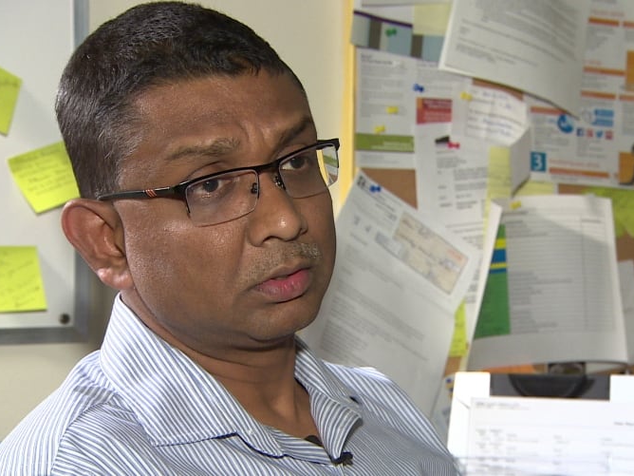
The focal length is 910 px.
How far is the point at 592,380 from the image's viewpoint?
0.93 meters

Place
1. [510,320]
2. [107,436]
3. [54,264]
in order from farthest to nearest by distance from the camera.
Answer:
1. [510,320]
2. [54,264]
3. [107,436]

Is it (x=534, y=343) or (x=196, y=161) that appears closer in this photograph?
(x=196, y=161)

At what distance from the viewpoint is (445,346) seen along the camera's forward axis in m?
1.60

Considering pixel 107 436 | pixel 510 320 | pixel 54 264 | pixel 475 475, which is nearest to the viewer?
pixel 107 436

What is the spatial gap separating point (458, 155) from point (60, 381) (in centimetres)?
78

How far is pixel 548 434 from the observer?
2.98 feet

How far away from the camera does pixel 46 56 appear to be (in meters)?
1.39

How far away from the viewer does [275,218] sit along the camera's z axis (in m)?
0.79

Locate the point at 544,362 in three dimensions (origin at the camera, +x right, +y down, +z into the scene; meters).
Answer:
(0.42, 0.23, 1.68)

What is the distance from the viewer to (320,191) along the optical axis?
0.87 meters

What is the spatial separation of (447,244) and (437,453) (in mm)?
638

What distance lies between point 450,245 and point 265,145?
860 millimetres

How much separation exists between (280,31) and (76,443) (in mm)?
968

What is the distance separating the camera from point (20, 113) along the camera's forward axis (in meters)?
1.39

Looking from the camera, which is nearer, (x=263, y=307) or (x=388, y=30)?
(x=263, y=307)

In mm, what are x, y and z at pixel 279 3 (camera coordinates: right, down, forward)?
(-63, -393, 1521)

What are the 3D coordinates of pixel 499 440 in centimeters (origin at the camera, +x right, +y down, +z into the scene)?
(18, 20, 92)

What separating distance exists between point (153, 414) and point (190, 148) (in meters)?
0.23

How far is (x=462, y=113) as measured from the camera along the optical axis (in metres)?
1.63

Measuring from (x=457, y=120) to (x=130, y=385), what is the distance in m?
0.99

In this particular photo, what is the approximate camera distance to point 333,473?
0.83m

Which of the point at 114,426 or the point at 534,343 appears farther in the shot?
the point at 534,343
